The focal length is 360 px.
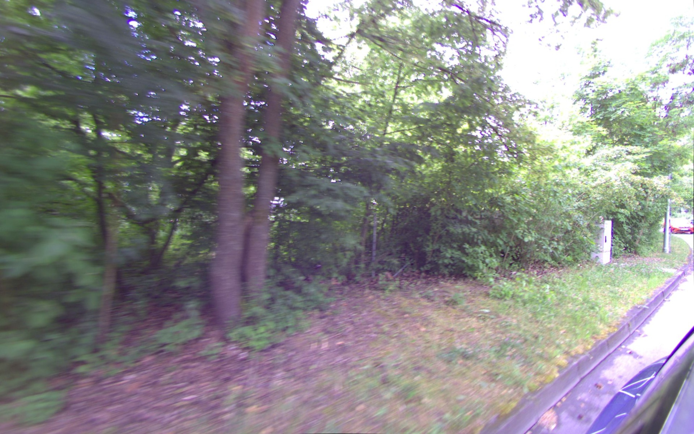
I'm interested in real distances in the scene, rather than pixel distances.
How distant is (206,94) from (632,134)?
13200mm

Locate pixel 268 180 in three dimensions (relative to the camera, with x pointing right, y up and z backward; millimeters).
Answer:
(-858, 364, -4173)

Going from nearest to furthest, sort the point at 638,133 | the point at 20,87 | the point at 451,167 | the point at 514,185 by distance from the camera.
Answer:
the point at 20,87 < the point at 451,167 < the point at 514,185 < the point at 638,133

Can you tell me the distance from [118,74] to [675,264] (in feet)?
44.1

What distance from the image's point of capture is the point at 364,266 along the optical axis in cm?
657

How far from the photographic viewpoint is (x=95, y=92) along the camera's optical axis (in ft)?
7.73

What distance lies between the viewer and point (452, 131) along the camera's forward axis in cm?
582

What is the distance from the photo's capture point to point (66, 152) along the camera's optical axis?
1.98 m

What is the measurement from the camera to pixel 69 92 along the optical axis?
232 centimetres

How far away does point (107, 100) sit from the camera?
2.20 m

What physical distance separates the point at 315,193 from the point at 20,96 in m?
2.36

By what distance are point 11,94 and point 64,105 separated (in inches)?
12.9

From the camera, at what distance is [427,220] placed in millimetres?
7350

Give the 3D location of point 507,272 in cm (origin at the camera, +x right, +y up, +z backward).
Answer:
(309, -107, -672)

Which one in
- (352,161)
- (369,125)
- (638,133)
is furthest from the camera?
(638,133)

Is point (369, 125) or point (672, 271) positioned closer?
point (369, 125)

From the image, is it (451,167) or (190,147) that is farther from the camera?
(451,167)

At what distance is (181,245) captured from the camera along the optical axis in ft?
12.0

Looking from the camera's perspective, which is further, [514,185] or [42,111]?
[514,185]

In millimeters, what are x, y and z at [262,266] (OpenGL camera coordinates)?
(-1312, -853, -5909)

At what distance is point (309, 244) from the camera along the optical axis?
5095mm

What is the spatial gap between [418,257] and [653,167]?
329 inches

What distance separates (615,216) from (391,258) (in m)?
9.13
